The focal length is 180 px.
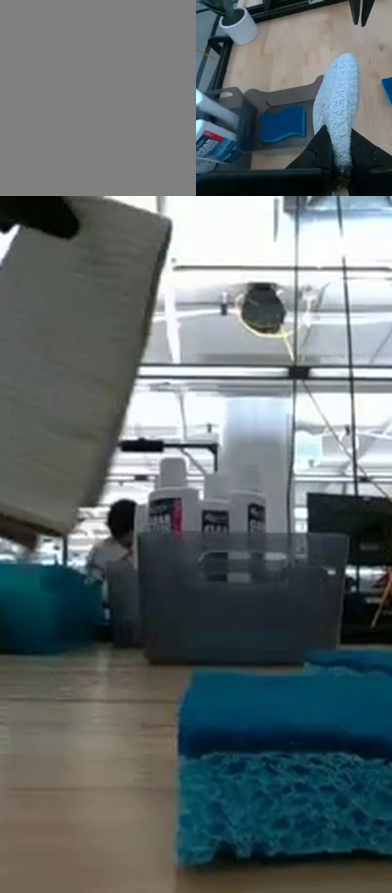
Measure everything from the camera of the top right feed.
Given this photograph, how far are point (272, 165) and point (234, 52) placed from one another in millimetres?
396

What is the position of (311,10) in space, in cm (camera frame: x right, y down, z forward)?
(5.7, -28.9, 57.8)

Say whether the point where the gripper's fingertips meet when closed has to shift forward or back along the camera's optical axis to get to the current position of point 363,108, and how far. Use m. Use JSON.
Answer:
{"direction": "forward", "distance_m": 0.265}

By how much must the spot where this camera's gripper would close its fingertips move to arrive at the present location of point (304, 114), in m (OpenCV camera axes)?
(0.000, 0.016, 0.294)

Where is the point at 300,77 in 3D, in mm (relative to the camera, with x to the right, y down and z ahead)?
(18, -54, 470)

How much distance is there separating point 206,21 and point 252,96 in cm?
249.3

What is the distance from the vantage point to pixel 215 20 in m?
2.39

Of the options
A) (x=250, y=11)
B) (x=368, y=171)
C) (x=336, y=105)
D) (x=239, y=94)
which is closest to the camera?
(x=368, y=171)

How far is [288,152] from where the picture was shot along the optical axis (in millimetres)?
379

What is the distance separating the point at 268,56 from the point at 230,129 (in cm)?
24.3

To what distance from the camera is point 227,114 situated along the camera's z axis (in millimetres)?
390

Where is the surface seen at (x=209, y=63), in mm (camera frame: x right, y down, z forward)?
(-896, -372, 2034)

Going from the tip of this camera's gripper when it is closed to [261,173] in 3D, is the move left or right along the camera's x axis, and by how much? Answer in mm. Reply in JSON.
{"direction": "left", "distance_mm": 31}

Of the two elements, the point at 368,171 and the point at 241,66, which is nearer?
the point at 368,171

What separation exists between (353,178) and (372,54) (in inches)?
16.50

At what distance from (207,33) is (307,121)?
7.739 ft

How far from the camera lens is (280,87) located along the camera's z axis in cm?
47.8

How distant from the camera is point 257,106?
432 mm

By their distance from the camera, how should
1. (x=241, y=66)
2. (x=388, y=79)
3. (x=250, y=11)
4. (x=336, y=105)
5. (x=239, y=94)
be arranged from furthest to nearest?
(x=250, y=11) > (x=241, y=66) > (x=239, y=94) > (x=388, y=79) > (x=336, y=105)

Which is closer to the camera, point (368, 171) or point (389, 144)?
point (368, 171)

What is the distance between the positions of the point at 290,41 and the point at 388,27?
28.2cm

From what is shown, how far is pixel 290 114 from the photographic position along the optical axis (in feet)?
1.33

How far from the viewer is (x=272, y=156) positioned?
39.8 cm

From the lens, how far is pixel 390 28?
0.44 metres

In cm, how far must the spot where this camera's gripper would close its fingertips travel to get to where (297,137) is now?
28.9

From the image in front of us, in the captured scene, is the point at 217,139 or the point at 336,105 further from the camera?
the point at 217,139

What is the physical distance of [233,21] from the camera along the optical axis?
566 millimetres
